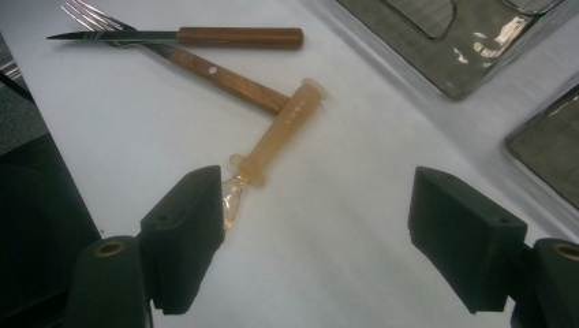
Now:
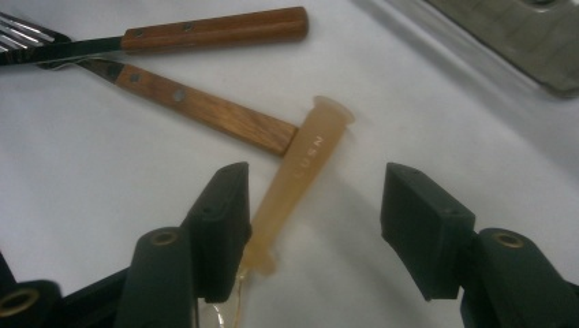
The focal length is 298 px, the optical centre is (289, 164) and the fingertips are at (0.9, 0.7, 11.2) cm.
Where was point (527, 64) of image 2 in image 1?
[435, 79]
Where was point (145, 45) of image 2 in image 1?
[193, 38]
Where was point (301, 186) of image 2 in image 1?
[288, 130]
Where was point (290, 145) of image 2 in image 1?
[282, 108]
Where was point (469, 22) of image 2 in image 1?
[402, 51]
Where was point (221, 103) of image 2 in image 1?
[241, 78]
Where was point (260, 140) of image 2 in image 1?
[264, 102]
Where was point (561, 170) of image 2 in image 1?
[450, 141]
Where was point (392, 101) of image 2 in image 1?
[352, 91]
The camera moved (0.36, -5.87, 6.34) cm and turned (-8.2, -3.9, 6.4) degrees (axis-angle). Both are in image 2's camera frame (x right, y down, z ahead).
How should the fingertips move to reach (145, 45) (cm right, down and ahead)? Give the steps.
Match in image 1: (193, 38)
Lens distortion: small
Corrected for the turn = (193, 38) rotated by (8.2, 3.9, -6.4) degrees = (192, -1)
Disparity in x = 192 - 145 = 47 px
Pixels from centre = 192 - 289 = -97 px
Depth = (focal length × move right - pixels from centre × move ahead) / disparity = (298 × 0.36 - (-97) × 6.34) / 47 = (107.28 - (-614.98)) / 47 = 722.26 / 47 = 15.4 cm
Right of the camera = (x - centre x) × depth / focal length = (145 - 289) × 15.4 / 298 = -7.4 cm
Down from the camera = (y - centre y) × depth / focal length = (45 - 164) × 15.4 / 298 = -6.1 cm
From the fingertips = (right, down, depth) - fingertips = (-7.4, -6.1, 15.4) - (0.9, 0.7, 11.2) = (-8.3, -6.8, 4.2) cm
Is that point where the fingertips would close? no
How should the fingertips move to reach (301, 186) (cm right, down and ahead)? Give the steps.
Match in image 1: (288, 130)
Lens distortion: small
Corrected for the turn = (288, 130) rotated by (8.2, 3.9, -6.4) degrees = (302, 85)
Disparity in y = 85 - 186 = -101 px
Pixels from centre = 85 - 164 = -79 px
Depth = (focal length × move down - pixels from centre × move ahead) / disparity = (298 × (-5.87) - (-79) × 6.34) / (-101) = (-1749.26 - (-500.86)) / (-101) = -1248.4 / (-101) = 12.4 cm
Right of the camera = (x - centre x) × depth / focal length = (301 - 289) × 12.4 / 298 = 0.5 cm
Down from the camera = (y - centre y) × depth / focal length = (186 - 164) × 12.4 / 298 = 0.9 cm
From the fingertips = (right, down, depth) - fingertips = (0.5, 0.9, 12.4) - (0.9, 0.7, 11.2) = (-0.4, 0.2, 1.2) cm
Is that point where the fingertips would close? maybe
